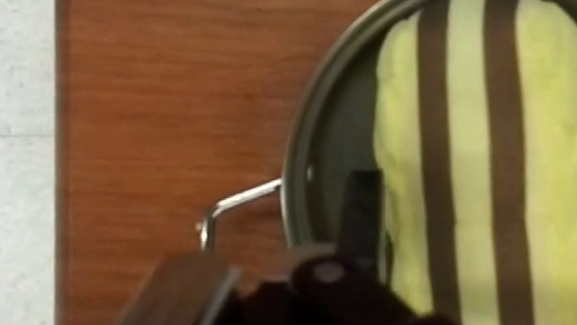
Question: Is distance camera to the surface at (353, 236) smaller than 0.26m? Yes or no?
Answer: yes

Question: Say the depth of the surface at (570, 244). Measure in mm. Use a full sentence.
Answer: The surface at (570, 244) lies at roughly 155mm from the camera.

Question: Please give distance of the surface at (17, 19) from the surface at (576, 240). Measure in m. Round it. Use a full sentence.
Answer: The segment joining the surface at (17, 19) and the surface at (576, 240) has a length of 0.90m.

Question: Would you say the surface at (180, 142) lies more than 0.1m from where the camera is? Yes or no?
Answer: yes

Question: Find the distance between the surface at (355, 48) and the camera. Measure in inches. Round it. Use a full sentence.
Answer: In this image, the depth of the surface at (355, 48) is roughly 7in.

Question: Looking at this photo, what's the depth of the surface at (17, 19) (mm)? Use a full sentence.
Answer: The range from the camera to the surface at (17, 19) is 959mm.

